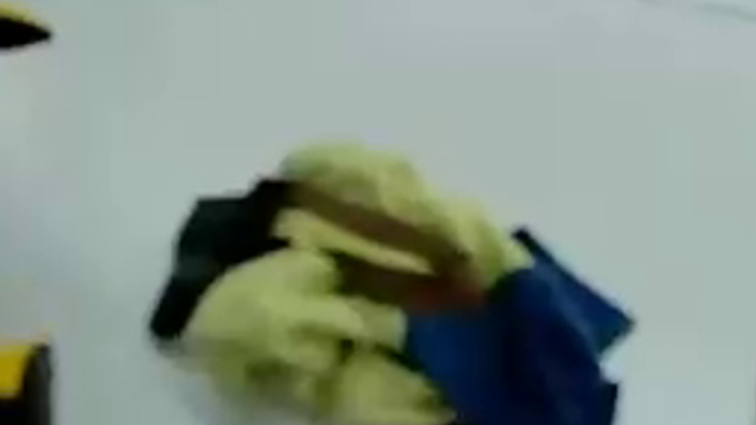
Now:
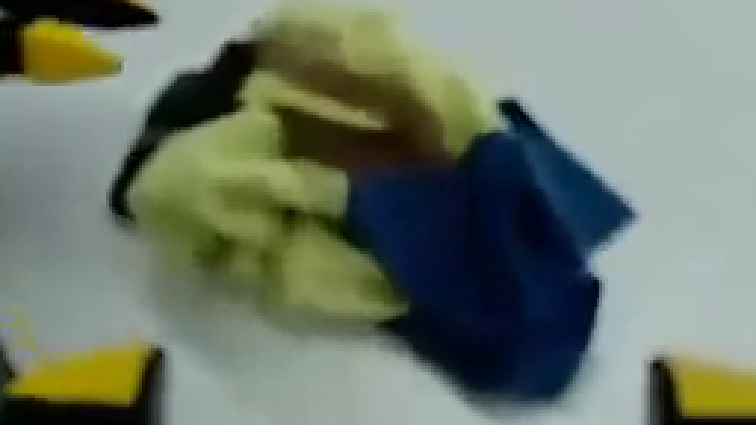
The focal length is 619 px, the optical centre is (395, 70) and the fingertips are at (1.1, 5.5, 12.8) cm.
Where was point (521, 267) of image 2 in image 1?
[553, 378]
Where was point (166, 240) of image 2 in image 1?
[220, 365]
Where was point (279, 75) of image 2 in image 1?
[318, 215]
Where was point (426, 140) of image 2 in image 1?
[464, 278]
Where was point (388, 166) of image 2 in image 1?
[434, 302]
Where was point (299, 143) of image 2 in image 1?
[351, 282]
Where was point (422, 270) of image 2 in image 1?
[468, 387]
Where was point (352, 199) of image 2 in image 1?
[410, 333]
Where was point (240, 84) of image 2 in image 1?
[275, 218]
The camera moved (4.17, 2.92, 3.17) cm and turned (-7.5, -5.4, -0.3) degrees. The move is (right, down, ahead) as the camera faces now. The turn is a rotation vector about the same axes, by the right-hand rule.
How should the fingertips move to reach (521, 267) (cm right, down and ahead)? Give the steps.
Match in image 1: (553, 378)
Lens distortion: too large to triangulate
Estimated depth ≈ 19.4 cm
Right of the camera ≈ 4.1 cm
Down from the camera ≈ 6.5 cm
Offset = (right, down, depth) - fingertips = (4.1, 6.5, 19.4) - (1.1, 5.5, 12.8) = (3.0, 1.0, 6.6) cm
Between the fingers? no
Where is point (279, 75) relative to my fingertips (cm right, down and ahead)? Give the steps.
Match in image 1: (318, 215)
Lens distortion: small
With the camera's turn undone = (318, 215) rotated by (7.5, 5.4, 0.3) degrees = (377, 131)
Shift in x = 377 - 279 = 98 px
Pixels from centre = 377 - 395 = -18 px
Depth = (focal length * move right - pixels from centre * move ahead) / shift = (619 * 4.17 - (-18) * 3.17) / 98 = (2581.23 - (-57.06)) / 98 = 2638.29 / 98 = 26.9 cm
Right of the camera = (x - centre x) * depth / focal length = (279 - 395) * 26.9 / 619 = -5.0 cm
Down from the camera = (y - centre y) * depth / focal length = (75 - 70) * 26.9 / 619 = 0.2 cm
Offset = (right, down, depth) - fingertips = (-5.0, 0.2, 26.9) - (1.1, 5.5, 12.8) = (-6.1, -5.3, 14.1) cm
Between the fingers? no
